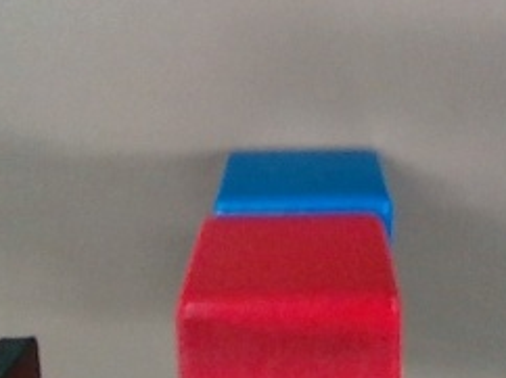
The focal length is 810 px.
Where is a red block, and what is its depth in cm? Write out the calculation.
Location: (289, 297)
Edges: (178, 352), (400, 352)
Size in the image = 400 - 178 = 222 px
Actual size ~ 5.0 cm
Depth = focal length * actual size / size in the image = 810 * 5.0 / 222 = 18.2 cm
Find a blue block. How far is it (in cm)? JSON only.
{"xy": [266, 182], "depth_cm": 23.8}
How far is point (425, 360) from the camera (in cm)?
28.6
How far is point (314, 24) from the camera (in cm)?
25.9
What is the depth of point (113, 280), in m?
0.27
